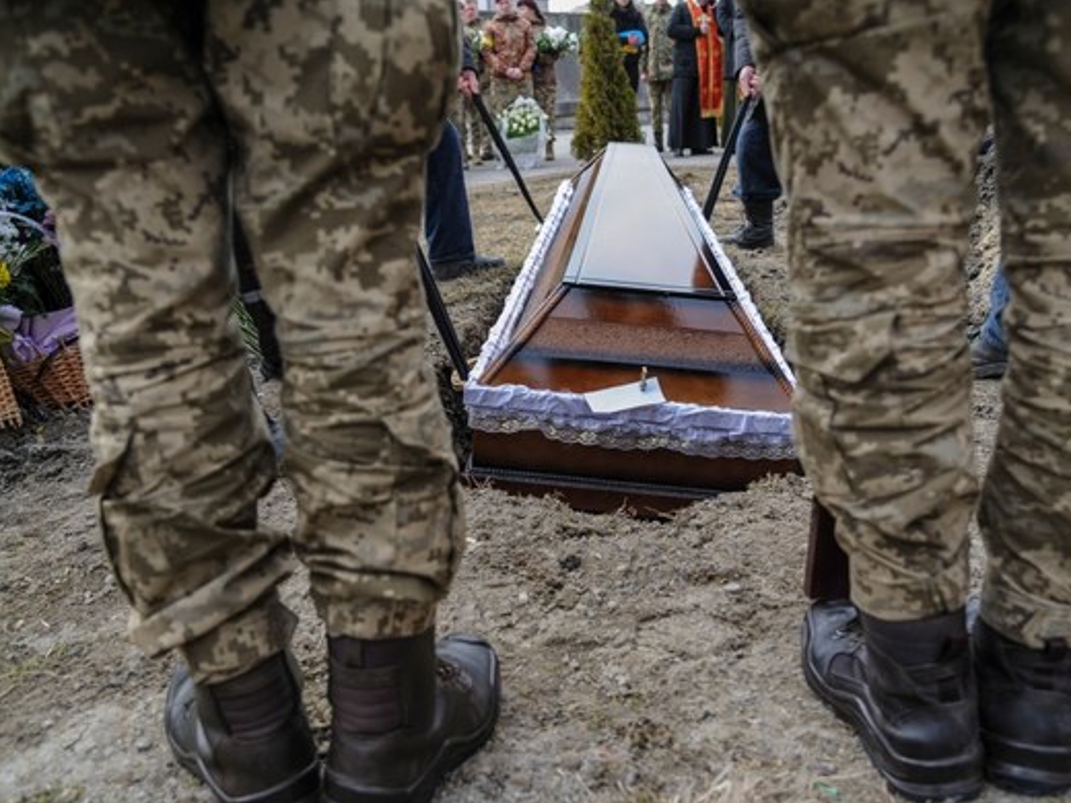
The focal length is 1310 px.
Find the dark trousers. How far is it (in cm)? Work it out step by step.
Position in the image: (447, 202)
Edge pixels: (445, 124), (450, 260)
Size in pixels = √((450 - 445)² + (260 - 124)²) = 136 px
Actual size ≈ 37.2 cm
Depth = focal length · actual size / size in pixels = 1310 · 37.2 / 136 = 358.3 cm
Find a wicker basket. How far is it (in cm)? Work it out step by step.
Position in the image: (54, 377)
Edge pixels: (9, 371), (87, 383)
Size in pixels = √((87 - 9)² + (383 - 371)²) = 79 px
Actual size ≈ 15.4 cm
Depth = focal length · actual size / size in pixels = 1310 · 15.4 / 79 = 255.4 cm
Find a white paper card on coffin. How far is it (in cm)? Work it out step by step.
Position in the image: (627, 396)
Edge pixels: (588, 402), (662, 390)
Size in pixels = √((662 - 588)² + (402 - 390)²) = 75 px
Actual size ≈ 12.1 cm
Depth = focal length · actual size / size in pixels = 1310 · 12.1 / 75 = 211.3 cm
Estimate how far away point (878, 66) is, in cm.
123.2
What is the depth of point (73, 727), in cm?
155.4
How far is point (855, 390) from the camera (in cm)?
129.8
